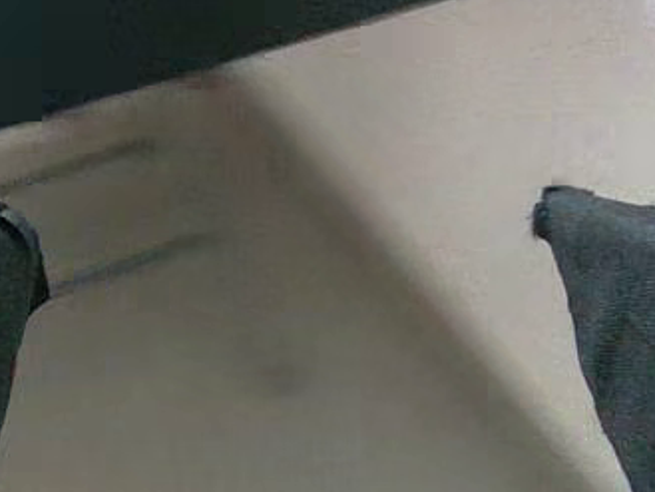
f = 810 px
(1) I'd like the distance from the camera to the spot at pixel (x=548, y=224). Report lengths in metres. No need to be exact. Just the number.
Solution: 0.11
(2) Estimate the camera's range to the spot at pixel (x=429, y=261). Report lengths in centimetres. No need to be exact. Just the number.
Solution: 99
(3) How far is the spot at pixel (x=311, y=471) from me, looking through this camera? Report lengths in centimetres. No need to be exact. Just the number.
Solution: 95
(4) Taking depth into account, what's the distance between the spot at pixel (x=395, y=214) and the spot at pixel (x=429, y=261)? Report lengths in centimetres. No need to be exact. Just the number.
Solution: 7
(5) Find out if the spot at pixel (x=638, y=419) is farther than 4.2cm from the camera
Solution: yes
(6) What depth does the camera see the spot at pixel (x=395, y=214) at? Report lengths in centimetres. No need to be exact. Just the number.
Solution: 100
